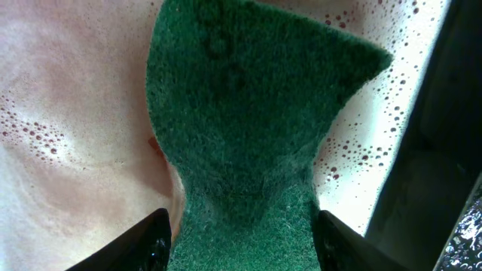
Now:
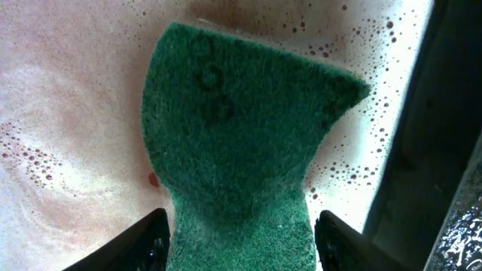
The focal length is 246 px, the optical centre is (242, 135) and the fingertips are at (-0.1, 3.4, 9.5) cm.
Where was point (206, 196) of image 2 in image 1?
[215, 174]
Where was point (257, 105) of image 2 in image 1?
[270, 74]
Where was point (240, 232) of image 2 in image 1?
[251, 214]
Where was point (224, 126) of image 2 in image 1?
[234, 98]
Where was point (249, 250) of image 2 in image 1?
[259, 232]
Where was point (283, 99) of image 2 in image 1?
[298, 69]
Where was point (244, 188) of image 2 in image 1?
[255, 166]
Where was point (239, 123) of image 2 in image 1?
[250, 94]
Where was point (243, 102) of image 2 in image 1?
[255, 71]
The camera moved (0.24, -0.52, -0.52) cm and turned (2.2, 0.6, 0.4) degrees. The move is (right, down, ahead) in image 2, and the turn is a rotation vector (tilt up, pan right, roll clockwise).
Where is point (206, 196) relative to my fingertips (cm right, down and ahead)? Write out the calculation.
Match in image 1: (215, 174)
Lens distortion: small
With the camera's turn undone = (215, 174) rotated by (-2.2, -0.6, -0.4) degrees = (213, 184)
Shift in y = 184 − 196 = -12 px
Pixels from centre = 184 − 135 = 49 px
Depth = (focal length × move down − pixels from centre × move ahead) / shift = (246 × (-0.52) − 49 × (-0.52)) / (-12) = (-127.92 − (-25.48)) / (-12) = -102.44 / (-12) = 8.5 cm
Right of the camera = (x − centre x) × depth / focal length = (206 − 242) × 8.5 / 246 = -1.2 cm
Down from the camera = (y − centre y) × depth / focal length = (196 − 135) × 8.5 / 246 = 2.1 cm
From the fingertips = (right, down, depth) − fingertips = (-1.2, 2.1, 8.5) − (-0.1, 3.4, 9.5) = (-1.1, -1.3, -1.0) cm
Between the fingers? maybe
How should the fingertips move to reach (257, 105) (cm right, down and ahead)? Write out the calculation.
Match in image 1: (270, 74)
Lens distortion: small
With the camera's turn undone = (270, 74) rotated by (-2.2, -0.6, -0.4) degrees = (267, 84)
Shift in y = 84 − 105 = -21 px
Pixels from centre = 84 − 135 = -51 px
Depth = (focal length × move down − pixels from centre × move ahead) / shift = (246 × (-0.52) − (-51) × (-0.52)) / (-21) = (-127.92 − 26.52) / (-21) = -154.44 / (-21) = 7.4 cm
Right of the camera = (x − centre x) × depth / focal length = (257 − 242) × 7.4 / 246 = 0.5 cm
Down from the camera = (y − centre y) × depth / focal length = (105 − 135) × 7.4 / 246 = -0.9 cm
From the fingertips = (right, down, depth) − fingertips = (0.5, -0.9, 7.4) − (-0.1, 3.4, 9.5) = (0.6, -4.3, -2.1) cm
Between the fingers? no
